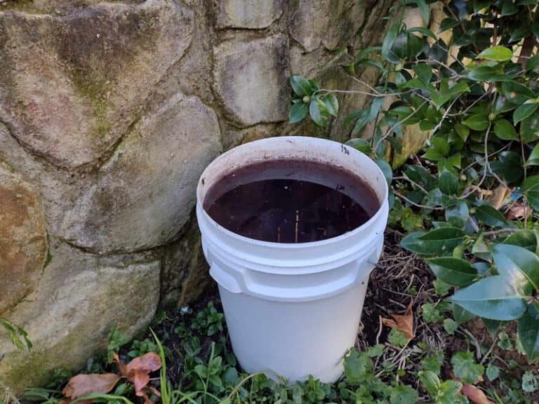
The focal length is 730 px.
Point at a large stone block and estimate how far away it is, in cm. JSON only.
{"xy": [147, 181], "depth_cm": 129.8}
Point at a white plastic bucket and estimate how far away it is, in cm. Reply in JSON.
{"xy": [293, 278], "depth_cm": 116.5}
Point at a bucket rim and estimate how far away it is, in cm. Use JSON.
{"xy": [296, 244], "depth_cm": 112.9}
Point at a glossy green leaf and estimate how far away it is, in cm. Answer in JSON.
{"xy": [491, 299], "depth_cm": 96.0}
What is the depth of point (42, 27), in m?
1.071
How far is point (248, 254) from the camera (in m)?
1.159
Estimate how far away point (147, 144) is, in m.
1.266
